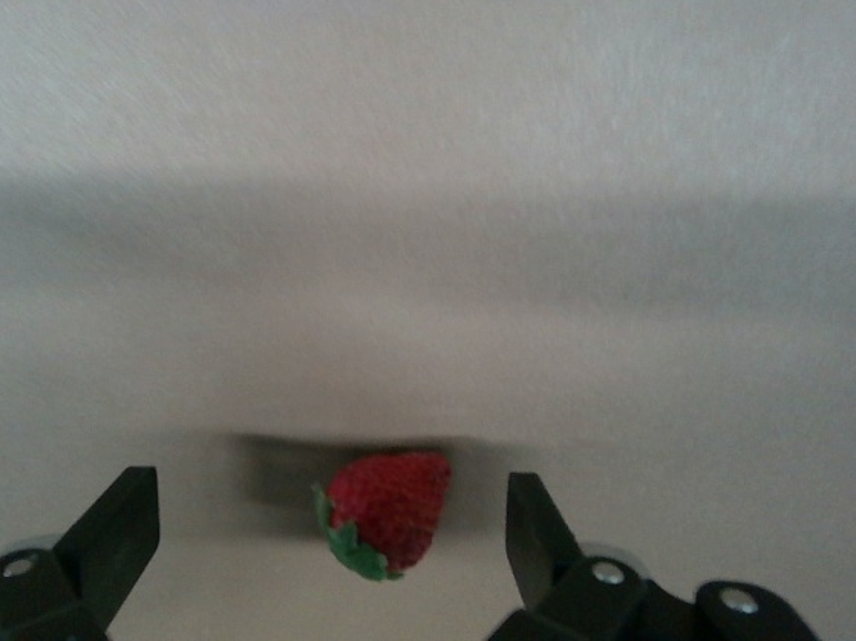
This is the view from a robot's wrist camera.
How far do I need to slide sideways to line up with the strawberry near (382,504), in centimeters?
right by 1.3
